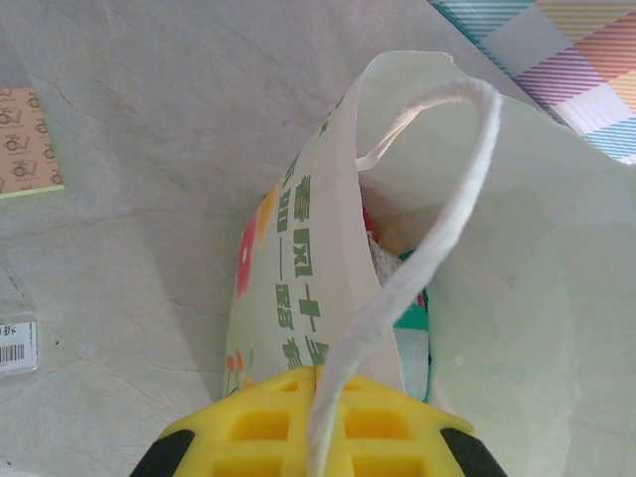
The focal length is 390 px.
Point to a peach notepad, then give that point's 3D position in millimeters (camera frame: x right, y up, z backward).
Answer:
[25, 144], at (-212, 70, -285)

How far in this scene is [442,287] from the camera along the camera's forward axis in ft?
0.997

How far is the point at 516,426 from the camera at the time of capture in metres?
0.236

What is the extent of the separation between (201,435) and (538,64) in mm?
698

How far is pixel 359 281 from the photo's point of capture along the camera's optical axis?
10.9 cm

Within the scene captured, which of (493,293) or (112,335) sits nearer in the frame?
(493,293)

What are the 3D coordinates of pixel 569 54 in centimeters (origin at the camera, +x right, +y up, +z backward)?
(37.0, 26.6, -55.4)

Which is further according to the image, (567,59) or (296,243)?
(567,59)

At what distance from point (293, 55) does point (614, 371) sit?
386 mm

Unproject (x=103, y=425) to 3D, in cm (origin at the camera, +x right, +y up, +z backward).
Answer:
(-15.8, -14.1, -29.3)

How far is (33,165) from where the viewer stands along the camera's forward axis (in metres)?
0.285

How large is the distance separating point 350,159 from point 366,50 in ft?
1.338

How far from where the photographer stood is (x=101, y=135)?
1.048 feet

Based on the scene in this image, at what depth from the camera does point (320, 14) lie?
0.441m

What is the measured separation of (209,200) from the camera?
35.4 centimetres

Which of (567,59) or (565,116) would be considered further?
(565,116)

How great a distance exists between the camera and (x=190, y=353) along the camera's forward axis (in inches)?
12.97

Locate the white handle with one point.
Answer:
[437,248]

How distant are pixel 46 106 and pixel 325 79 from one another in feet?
0.880
